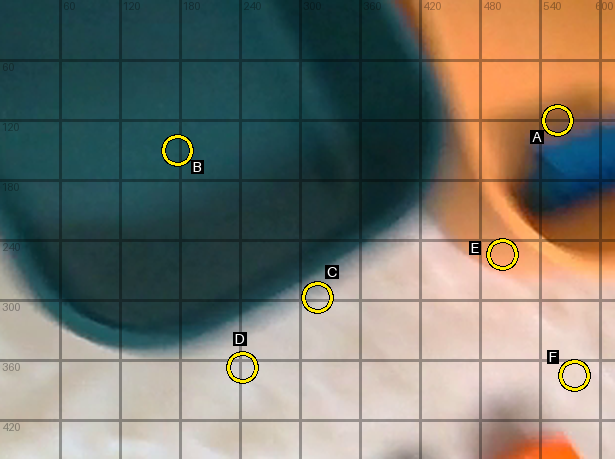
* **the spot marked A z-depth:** 373 millimetres.
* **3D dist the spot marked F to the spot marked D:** 151 millimetres.
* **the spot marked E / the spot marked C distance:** 78 millimetres.
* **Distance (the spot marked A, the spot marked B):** 183 millimetres.
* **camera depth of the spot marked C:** 322 millimetres.
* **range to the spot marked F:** 346 millimetres.
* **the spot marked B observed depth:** 317 millimetres.
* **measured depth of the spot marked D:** 306 millimetres.
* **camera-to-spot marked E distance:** 319 millimetres.
